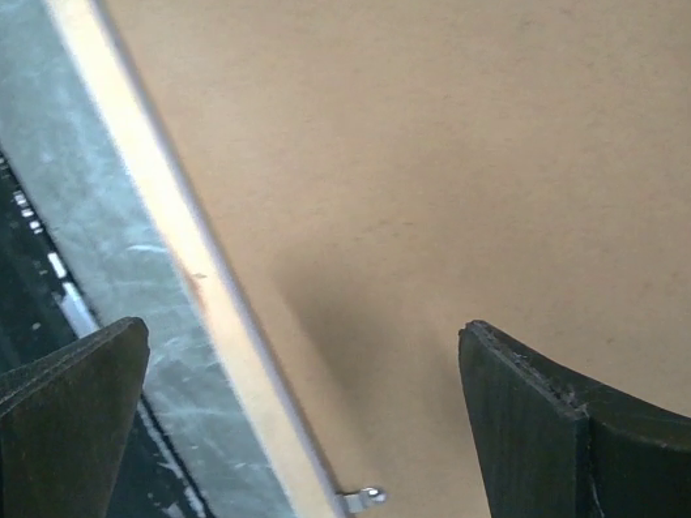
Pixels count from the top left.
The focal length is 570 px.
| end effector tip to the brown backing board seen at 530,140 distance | 0.093 meters |
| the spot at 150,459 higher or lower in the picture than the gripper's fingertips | lower |
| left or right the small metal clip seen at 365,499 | right |
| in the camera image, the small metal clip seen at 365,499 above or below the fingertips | below |
